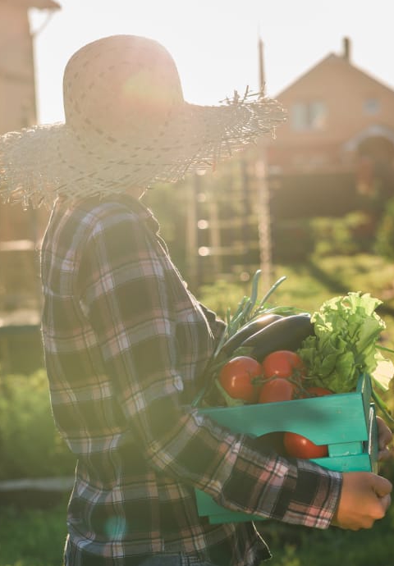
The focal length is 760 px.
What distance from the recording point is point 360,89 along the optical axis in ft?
78.1

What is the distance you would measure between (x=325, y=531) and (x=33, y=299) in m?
4.90

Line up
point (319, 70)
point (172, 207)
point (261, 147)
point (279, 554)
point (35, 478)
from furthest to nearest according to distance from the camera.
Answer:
point (319, 70) > point (172, 207) > point (261, 147) > point (35, 478) > point (279, 554)

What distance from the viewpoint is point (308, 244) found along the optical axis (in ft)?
41.2

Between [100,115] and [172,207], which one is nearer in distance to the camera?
[100,115]

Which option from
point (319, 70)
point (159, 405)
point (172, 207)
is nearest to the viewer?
point (159, 405)

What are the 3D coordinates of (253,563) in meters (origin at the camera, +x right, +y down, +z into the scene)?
(0.12, 0.59, 1.61)

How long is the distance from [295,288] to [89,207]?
8226 mm

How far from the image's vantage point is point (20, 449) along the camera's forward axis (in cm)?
484

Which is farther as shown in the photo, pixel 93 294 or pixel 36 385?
pixel 36 385

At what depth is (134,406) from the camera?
51.6 inches

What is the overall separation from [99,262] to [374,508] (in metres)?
0.65

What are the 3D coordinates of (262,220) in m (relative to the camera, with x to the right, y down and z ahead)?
(0.79, -0.76, 9.23)

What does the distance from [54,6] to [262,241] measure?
3.78 meters

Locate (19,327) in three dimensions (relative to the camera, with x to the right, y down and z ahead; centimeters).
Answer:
(-139, 35, 592)

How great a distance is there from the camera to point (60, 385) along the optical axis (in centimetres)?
146

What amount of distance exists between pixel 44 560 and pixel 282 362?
9.74ft

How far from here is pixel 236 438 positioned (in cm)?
135

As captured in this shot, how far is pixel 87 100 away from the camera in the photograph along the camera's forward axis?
1482 millimetres

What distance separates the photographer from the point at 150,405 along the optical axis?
130 centimetres

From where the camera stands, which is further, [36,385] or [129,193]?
[36,385]

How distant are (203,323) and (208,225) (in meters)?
8.59

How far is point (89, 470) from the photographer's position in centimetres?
150
